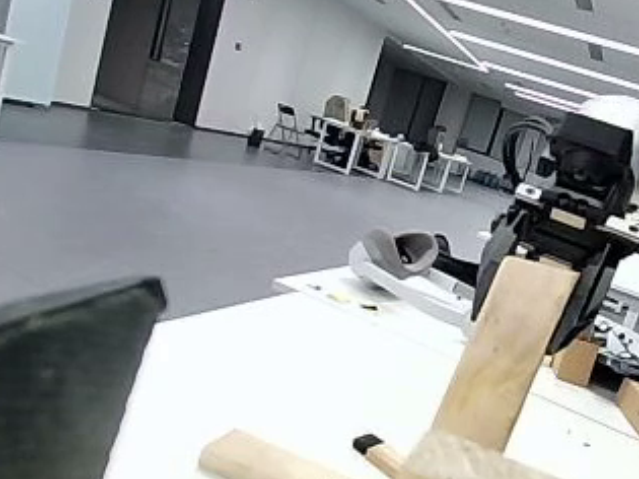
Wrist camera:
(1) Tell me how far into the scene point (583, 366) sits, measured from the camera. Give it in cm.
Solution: Around 89.3cm.
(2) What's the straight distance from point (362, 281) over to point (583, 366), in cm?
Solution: Looks like 39.8cm.
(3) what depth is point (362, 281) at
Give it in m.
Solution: It's about 1.074m away.
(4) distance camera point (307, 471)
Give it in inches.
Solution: It's roughly 18.9in from the lens.
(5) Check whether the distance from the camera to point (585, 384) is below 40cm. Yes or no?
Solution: no
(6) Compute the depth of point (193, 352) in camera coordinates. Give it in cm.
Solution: It's roughly 67.1cm from the lens.
